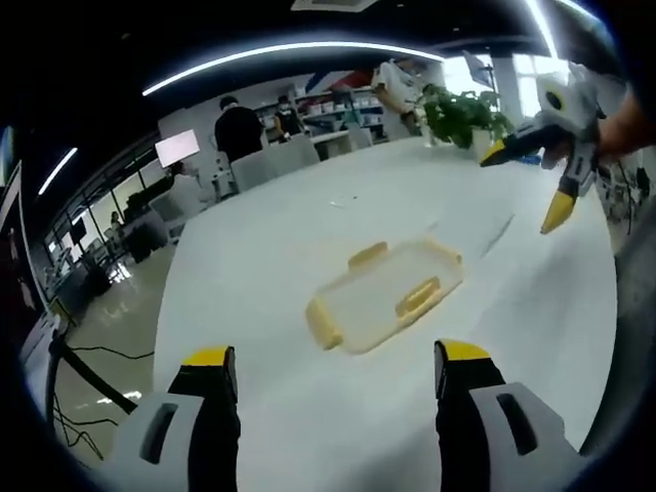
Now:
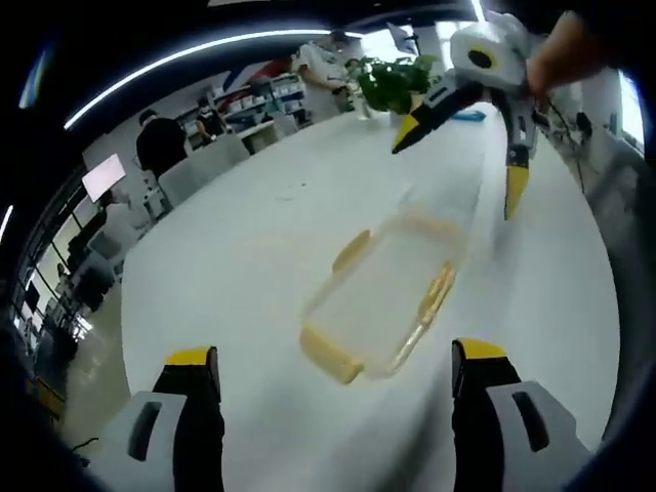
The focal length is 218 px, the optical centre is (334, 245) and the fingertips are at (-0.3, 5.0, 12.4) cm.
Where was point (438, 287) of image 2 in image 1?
[420, 296]
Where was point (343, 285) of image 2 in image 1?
[354, 280]
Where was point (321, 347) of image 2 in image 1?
[318, 317]
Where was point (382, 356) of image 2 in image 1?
[360, 338]
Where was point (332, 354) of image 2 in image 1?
[324, 324]
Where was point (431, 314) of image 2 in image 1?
[412, 316]
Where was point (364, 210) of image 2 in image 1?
[398, 228]
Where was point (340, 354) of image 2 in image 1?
[329, 325]
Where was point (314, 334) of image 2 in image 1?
[317, 307]
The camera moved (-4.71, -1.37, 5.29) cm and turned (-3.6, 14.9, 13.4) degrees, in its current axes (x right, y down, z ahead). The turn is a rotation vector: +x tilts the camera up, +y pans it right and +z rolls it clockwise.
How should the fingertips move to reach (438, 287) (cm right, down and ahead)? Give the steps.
Match in image 1: (420, 296)
Lens distortion: small
With the camera's turn undone = (420, 296) rotated by (3.6, -14.9, -13.4) degrees = (366, 266)
Shift in x = 366 − 438 = -72 px
Pixels from centre = 366 − 334 = 32 px
Depth = (focal length × move right − pixels from centre × move ahead) / shift = (218 × (-4.71) − 32 × 5.29) / (-72) = (-1026.78 − 169.28) / (-72) = -1196.06 / (-72) = 16.6 cm
Right of the camera ≈ 8.7 cm
Down from the camera ≈ 3.5 cm
Offset = (right, down, depth) − fingertips = (8.7, 3.5, 16.6) − (-0.3, 5.0, 12.4) = (9.0, -1.5, 4.2) cm
If I closed now, would that point be between the fingertips? no
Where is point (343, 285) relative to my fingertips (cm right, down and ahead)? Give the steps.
Match in image 1: (354, 280)
Lens distortion: small
With the camera's turn undone = (354, 280) rotated by (3.6, -14.9, -13.4) degrees = (303, 267)
Shift in x = 303 − 343 = -40 px
Pixels from centre = 303 − 334 = -31 px
Depth = (focal length × move right − pixels from centre × move ahead) / shift = (218 × (-4.71) − (-31) × 5.29) / (-40) = (-1026.78 − (-163.99)) / (-40) = -862.79 / (-40) = 21.6 cm
Right of the camera = (x − centre x) × depth / focal length = (343 − 334) × 21.6 / 218 = 0.9 cm
Down from the camera = (y − centre y) × depth / focal length = (285 − 245) × 21.6 / 218 = 4.0 cm
Offset = (right, down, depth) − fingertips = (0.9, 4.0, 21.6) − (-0.3, 5.0, 12.4) = (1.2, -1.0, 9.2) cm
If I closed now, would that point be between the fingertips? no
